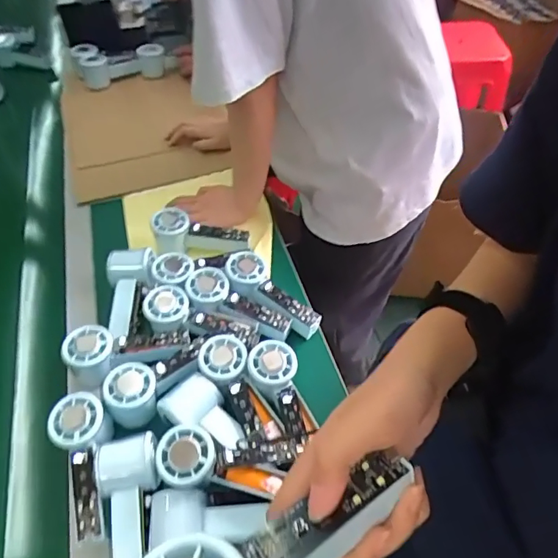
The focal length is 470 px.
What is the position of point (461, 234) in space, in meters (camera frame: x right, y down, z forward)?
(0.519, -0.126, 1.349)

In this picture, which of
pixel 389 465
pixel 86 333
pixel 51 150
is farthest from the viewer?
pixel 51 150

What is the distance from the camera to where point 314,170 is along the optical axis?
2.501 feet

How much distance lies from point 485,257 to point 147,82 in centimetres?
92.9

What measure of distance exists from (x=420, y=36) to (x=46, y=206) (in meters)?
0.907

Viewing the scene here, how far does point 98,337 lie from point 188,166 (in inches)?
15.71

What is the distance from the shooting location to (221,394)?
1.806ft

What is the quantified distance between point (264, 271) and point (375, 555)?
44.3 centimetres

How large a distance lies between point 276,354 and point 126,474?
207 millimetres

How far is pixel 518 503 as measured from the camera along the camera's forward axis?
29.1 cm

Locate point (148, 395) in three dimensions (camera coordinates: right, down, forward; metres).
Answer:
(-0.148, 0.133, 0.539)

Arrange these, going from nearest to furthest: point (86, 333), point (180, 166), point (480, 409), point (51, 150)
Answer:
1. point (480, 409)
2. point (86, 333)
3. point (180, 166)
4. point (51, 150)

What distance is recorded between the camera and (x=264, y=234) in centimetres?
79.1

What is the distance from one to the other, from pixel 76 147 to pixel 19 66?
0.270 m

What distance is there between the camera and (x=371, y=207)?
750 millimetres

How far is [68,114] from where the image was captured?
1203mm

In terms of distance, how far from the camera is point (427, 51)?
0.666 m

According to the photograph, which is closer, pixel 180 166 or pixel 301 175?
pixel 301 175

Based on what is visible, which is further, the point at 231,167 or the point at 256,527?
the point at 231,167

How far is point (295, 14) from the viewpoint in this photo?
59.3 cm

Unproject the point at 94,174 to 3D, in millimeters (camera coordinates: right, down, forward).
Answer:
(-342, -193, 878)

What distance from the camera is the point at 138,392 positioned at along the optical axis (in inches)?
21.13
